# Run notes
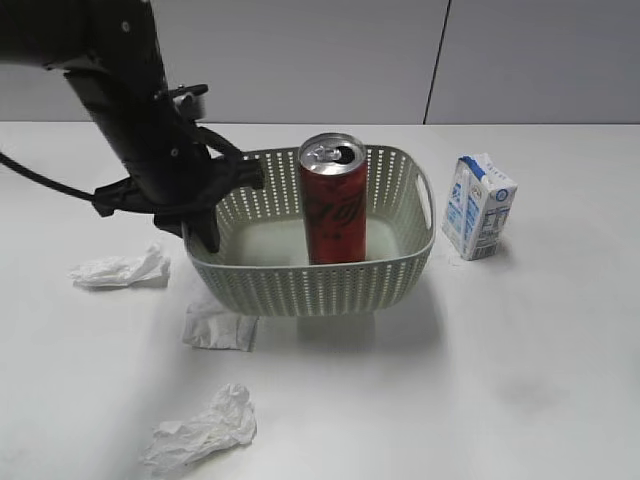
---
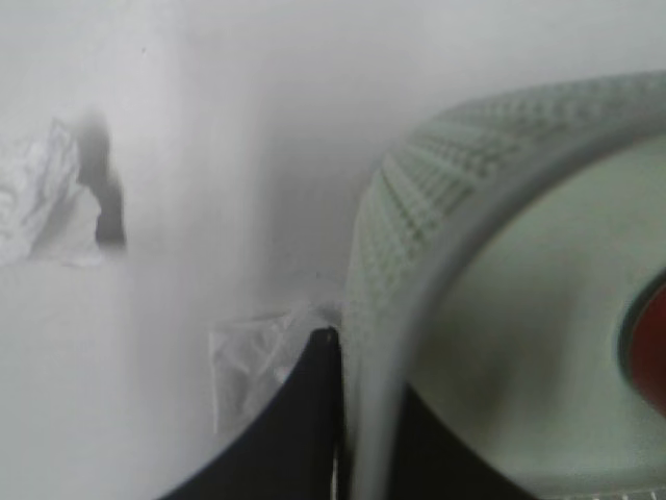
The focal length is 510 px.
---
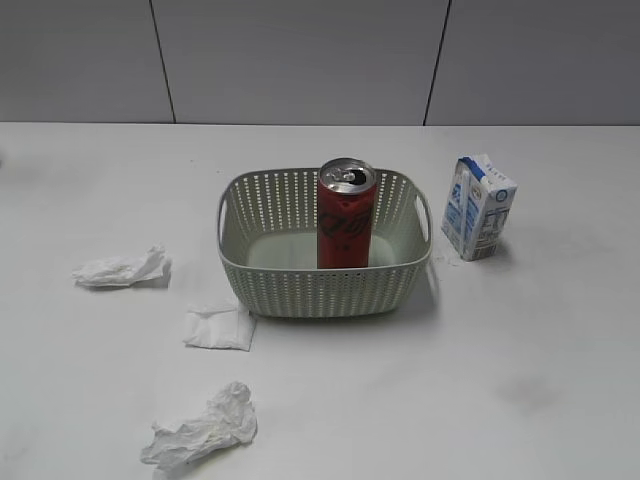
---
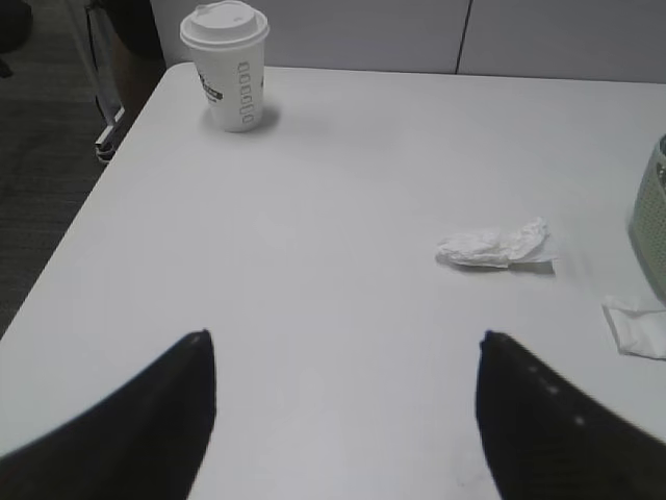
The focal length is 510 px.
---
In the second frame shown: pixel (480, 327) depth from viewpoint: 162 mm
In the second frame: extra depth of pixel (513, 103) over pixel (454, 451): 111 mm
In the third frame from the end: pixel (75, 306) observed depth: 181 mm
